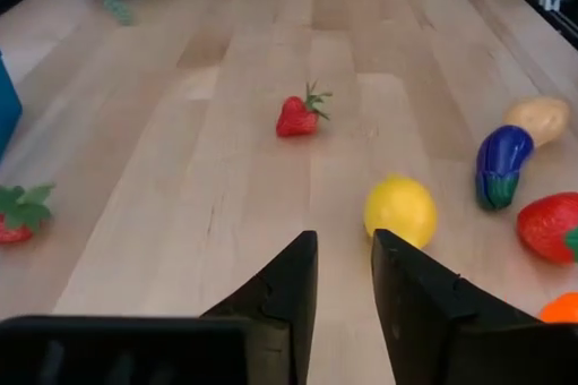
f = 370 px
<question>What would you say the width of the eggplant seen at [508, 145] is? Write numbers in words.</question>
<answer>Three centimetres.</answer>
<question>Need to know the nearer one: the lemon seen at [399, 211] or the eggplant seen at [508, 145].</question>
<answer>The lemon.</answer>
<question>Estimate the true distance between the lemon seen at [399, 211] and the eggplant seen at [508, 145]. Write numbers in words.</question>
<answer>Twelve centimetres.</answer>
